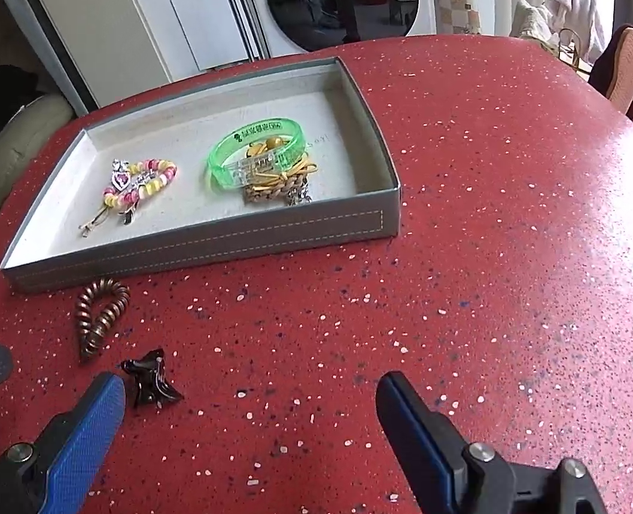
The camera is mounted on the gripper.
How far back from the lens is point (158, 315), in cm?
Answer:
20.3
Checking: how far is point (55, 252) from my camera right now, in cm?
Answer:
25.8
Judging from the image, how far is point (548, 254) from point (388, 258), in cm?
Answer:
10.3
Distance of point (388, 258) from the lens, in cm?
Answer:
20.8
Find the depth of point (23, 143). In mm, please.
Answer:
701
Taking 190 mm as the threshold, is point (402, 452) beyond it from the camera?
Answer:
No.
